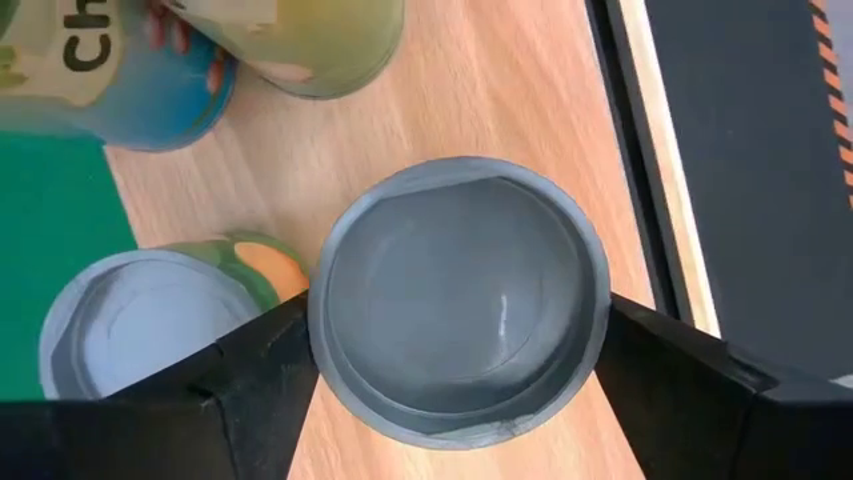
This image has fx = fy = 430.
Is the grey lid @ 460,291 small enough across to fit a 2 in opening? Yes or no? No
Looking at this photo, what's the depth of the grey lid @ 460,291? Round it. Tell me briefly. Looking through the camera, the grey lid @ 460,291 is about 4 in away.
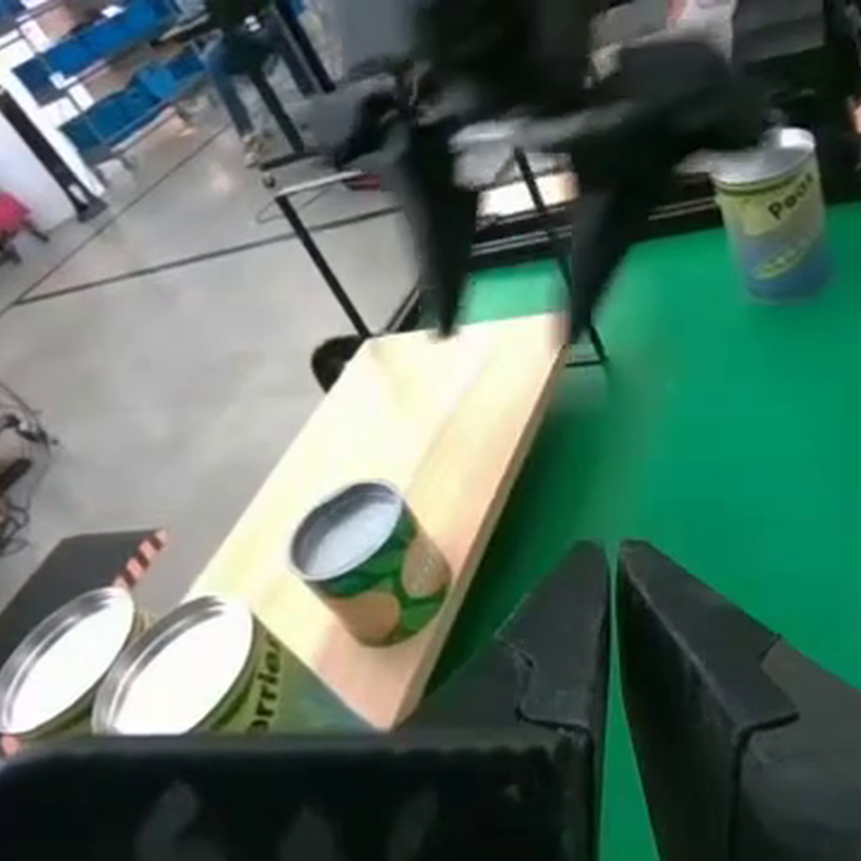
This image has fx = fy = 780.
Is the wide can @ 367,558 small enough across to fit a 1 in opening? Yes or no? No
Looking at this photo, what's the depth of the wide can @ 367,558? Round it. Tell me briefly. Looking through the camera, the wide can @ 367,558 is about 14 in away.
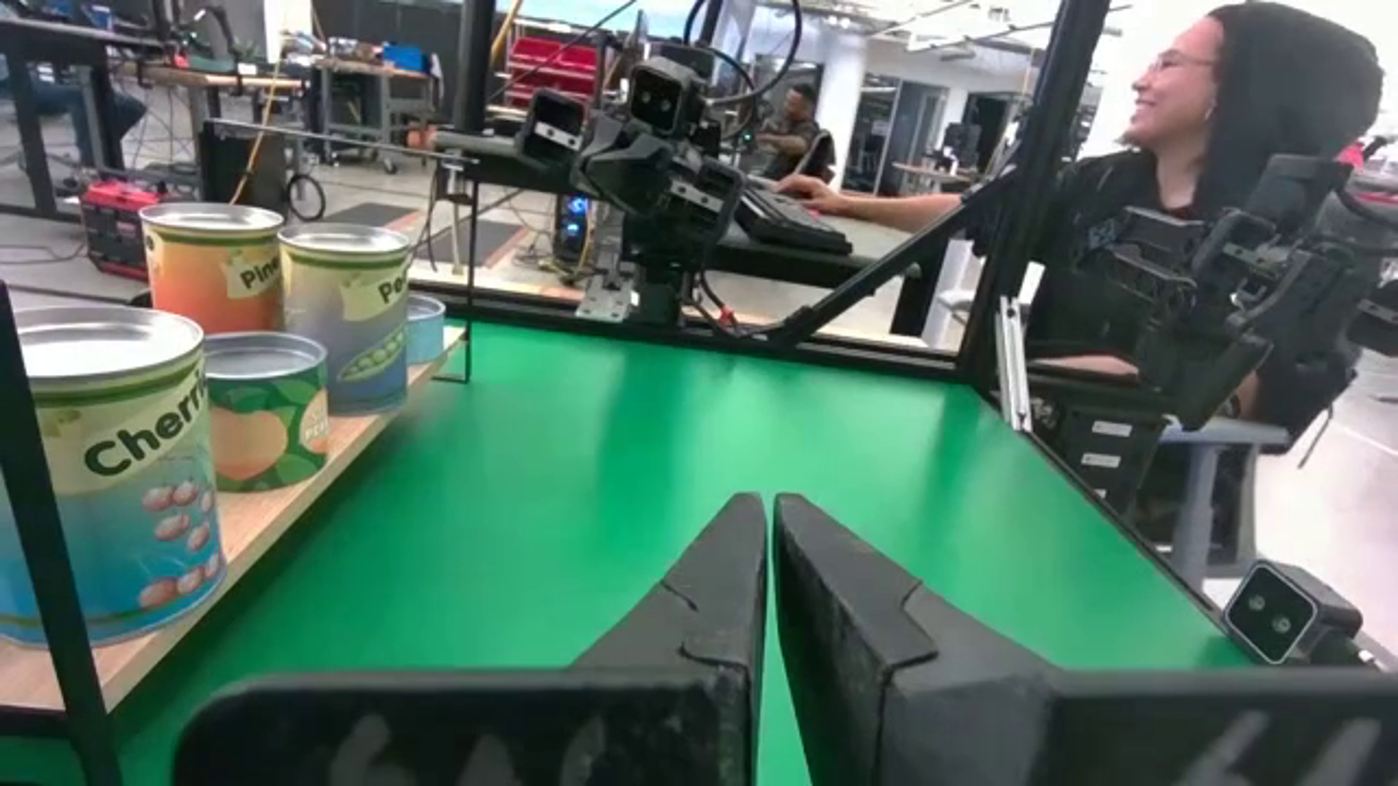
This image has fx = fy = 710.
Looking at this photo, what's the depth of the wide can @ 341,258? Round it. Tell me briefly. Looking through the camera, the wide can @ 341,258 is about 15 in away.
